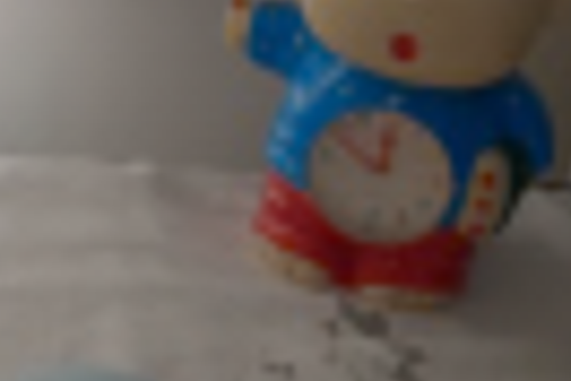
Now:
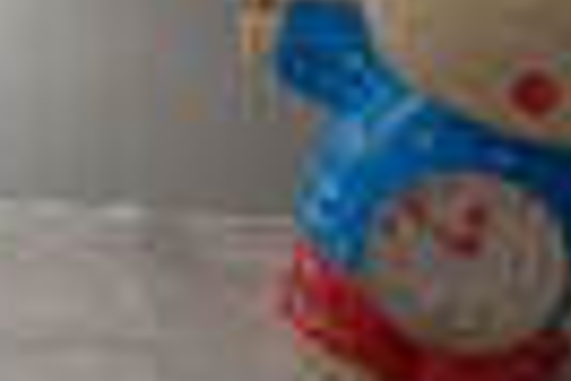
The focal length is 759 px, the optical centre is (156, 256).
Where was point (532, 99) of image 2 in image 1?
[401, 51]
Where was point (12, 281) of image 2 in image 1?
[55, 211]
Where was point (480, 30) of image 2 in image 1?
[369, 10]
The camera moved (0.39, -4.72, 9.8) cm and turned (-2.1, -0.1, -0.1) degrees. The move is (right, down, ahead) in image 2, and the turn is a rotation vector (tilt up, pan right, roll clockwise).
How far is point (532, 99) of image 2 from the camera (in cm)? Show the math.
Same point in image 1: (401, 51)
Lens distortion: too large to triangulate
Depth ≈ 15.7 cm
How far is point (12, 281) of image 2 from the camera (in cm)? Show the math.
Same point in image 1: (55, 211)
Lens distortion: small
Corrected for the turn = (55, 211) rotated by (2.1, 0.1, 0.1) degrees = (56, 183)
Shift in y = 183 - 281 = -98 px
Pixels from centre = 183 - 256 = -73 px
Depth = (focal length × move down - pixels from centre × move ahead) / shift = (759 × (-4.72) - (-73) × 9.8) / (-98) = (-3582.48 - (-715.4)) / (-98) = -2867.08 / (-98) = 29.3 cm
